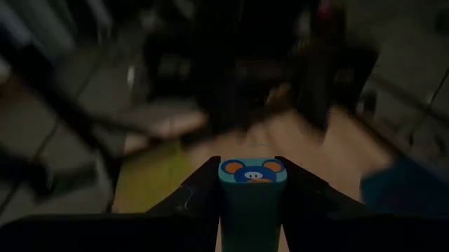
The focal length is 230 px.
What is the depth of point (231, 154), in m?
0.666
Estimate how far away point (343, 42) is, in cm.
19.0
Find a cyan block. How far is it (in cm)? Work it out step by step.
Location: (250, 189)
Endpoints: (221, 205), (281, 205)
Apparent span = 281 − 221 = 60 px
True span ≈ 2.2 cm
Depth = focal length × true span ÷ apparent span = 230 × 2.2 ÷ 60 = 8.4 cm
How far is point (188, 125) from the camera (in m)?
0.817
